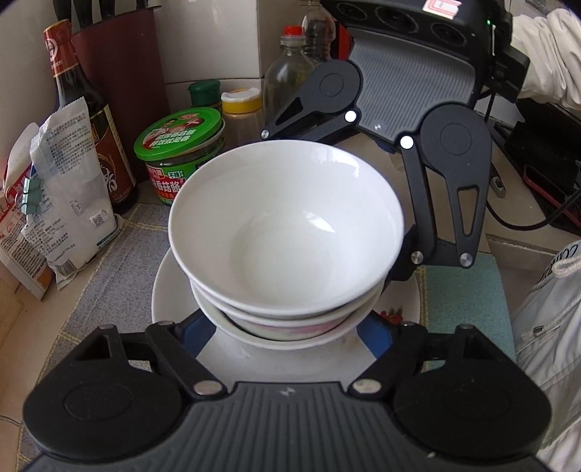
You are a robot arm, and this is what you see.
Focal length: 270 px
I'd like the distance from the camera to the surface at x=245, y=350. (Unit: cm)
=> Approximately 17.9 cm.
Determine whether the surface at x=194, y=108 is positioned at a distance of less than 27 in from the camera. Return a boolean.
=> True
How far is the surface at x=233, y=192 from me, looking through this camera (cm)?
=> Approximately 14.9 cm.
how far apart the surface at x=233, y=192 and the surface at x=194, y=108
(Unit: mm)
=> Approximately 212 mm.
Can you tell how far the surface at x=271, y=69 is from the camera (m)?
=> Approximately 0.271 m.
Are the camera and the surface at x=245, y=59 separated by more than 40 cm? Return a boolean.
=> False
